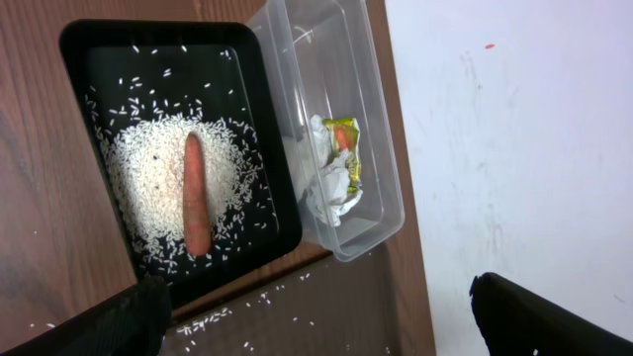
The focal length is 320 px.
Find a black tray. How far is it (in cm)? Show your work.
Position in the image: (109, 47)
Opposite edges: (151, 21), (233, 278)
Span in the image = √((233 − 151)² + (278 − 21)²) = 270 px
Real span ≈ 27.7 cm
Depth = focal length × real span / span in the image = 320 × 27.7 / 270 = 32.8 cm
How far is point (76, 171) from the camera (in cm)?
29.3
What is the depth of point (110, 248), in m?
0.309
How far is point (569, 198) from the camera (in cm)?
43.3
